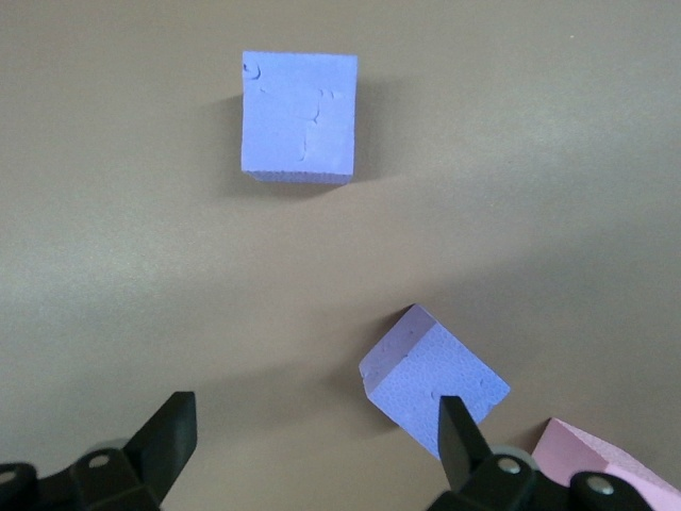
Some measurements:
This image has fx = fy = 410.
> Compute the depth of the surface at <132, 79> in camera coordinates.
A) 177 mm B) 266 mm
B) 266 mm
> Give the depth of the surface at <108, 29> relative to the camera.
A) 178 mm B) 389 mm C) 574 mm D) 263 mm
D) 263 mm
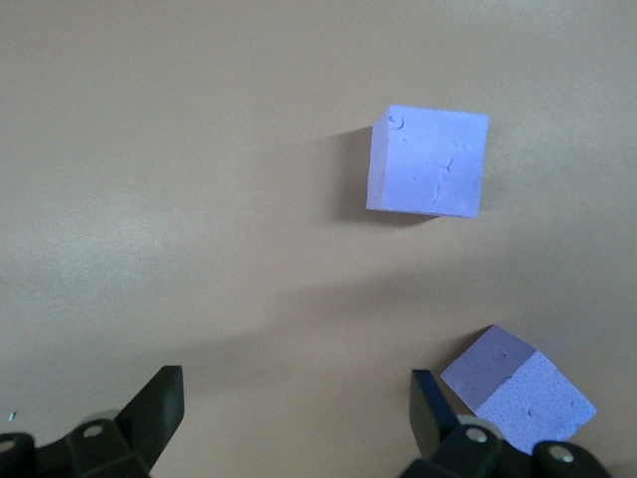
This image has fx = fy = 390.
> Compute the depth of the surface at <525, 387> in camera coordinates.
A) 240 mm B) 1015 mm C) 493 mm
A) 240 mm
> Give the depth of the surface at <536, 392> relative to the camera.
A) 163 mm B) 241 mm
B) 241 mm
